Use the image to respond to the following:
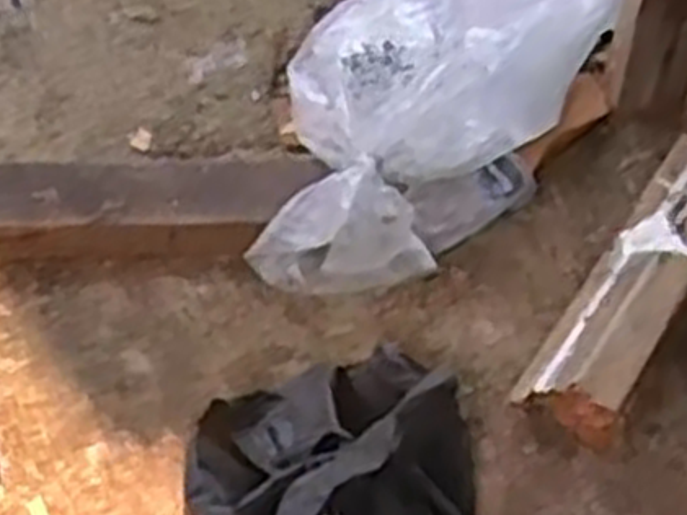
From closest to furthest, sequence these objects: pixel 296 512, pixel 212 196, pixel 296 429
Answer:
1. pixel 296 512
2. pixel 296 429
3. pixel 212 196

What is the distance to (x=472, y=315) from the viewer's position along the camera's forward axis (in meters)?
0.839

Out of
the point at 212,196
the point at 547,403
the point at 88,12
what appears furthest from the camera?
the point at 88,12

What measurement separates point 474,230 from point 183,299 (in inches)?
7.78

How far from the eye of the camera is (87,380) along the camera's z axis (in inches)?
31.34

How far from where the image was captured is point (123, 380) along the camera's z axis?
0.798m

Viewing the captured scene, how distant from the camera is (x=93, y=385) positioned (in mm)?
794

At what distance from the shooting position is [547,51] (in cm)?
87.1

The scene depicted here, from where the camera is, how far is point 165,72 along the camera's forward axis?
39.37 inches

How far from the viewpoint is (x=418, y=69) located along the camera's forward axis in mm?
821

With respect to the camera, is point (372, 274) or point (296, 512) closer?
point (296, 512)

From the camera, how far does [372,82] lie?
0.829 m

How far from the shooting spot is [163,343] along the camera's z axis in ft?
2.687

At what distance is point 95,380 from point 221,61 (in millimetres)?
325

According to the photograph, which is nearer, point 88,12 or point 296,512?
point 296,512

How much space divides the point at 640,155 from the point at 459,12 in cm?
19.3

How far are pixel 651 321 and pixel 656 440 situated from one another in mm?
73

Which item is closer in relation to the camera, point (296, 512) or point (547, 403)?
point (296, 512)

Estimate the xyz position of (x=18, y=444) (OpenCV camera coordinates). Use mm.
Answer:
(-188, 109, 759)

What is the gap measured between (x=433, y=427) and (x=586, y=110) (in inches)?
15.32

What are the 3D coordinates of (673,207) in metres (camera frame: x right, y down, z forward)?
(0.223, -0.034, 0.859)

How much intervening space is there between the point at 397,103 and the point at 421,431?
24.0 cm

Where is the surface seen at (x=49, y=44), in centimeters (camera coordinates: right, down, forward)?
(-22.7, -16.5, 101.0)
